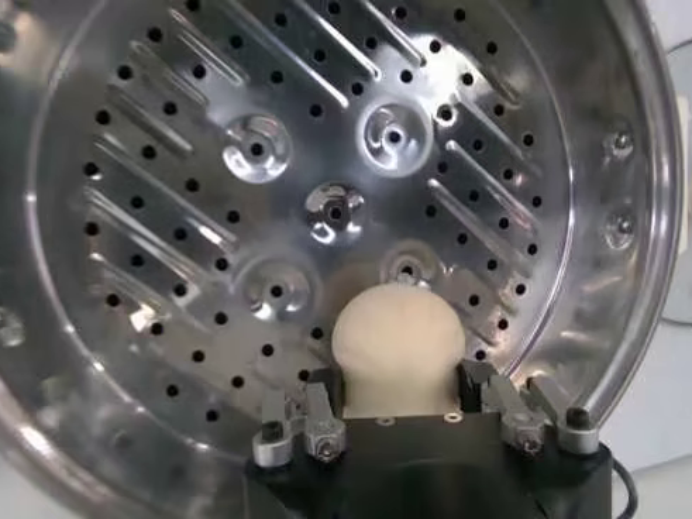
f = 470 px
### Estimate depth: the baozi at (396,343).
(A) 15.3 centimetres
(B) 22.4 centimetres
(B)

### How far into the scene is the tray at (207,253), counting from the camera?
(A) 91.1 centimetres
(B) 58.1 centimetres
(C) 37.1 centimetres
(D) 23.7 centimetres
(D)

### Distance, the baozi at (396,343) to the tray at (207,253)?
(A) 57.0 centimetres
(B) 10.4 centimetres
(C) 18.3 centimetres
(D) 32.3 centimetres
(B)

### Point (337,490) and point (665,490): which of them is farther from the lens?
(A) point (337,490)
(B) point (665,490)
(B)

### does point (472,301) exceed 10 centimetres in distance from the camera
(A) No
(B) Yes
(B)

